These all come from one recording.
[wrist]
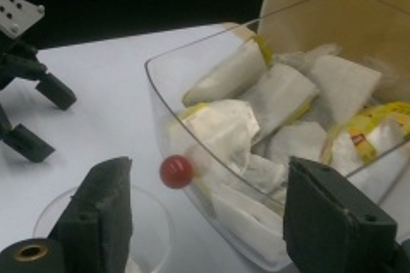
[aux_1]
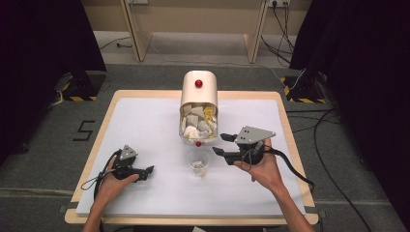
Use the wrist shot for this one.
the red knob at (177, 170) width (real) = 1.7 centimetres.
